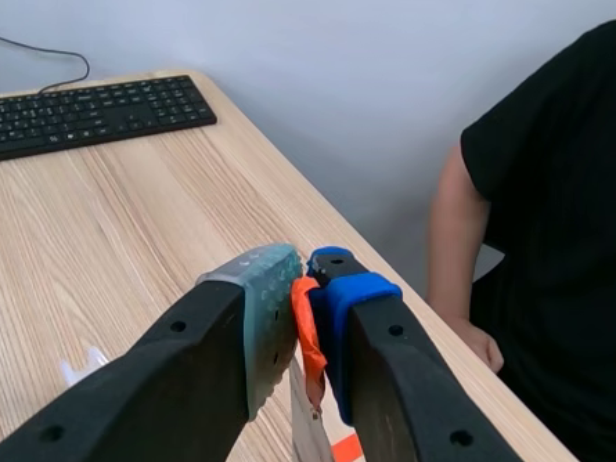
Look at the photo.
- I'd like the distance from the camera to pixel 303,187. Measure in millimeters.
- 708 mm
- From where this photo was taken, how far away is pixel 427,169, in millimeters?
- 943 mm
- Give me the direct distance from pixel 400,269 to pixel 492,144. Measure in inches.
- 18.3 in
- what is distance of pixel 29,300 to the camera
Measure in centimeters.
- 52.9 cm
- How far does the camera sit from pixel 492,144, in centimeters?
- 68.4 cm
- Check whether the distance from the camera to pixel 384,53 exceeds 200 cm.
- Nope
